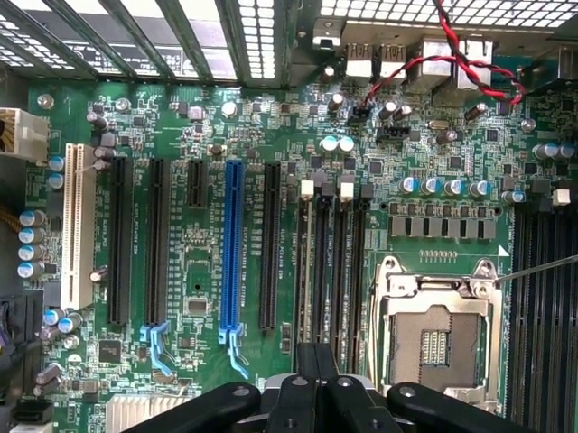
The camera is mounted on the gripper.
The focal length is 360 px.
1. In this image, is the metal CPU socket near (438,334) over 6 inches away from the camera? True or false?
true
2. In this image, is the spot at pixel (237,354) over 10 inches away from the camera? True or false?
false
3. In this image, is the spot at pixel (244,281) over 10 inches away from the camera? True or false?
false
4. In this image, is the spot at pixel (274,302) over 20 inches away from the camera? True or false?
false
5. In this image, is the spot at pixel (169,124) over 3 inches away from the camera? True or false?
true
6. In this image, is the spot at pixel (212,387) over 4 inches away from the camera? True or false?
true
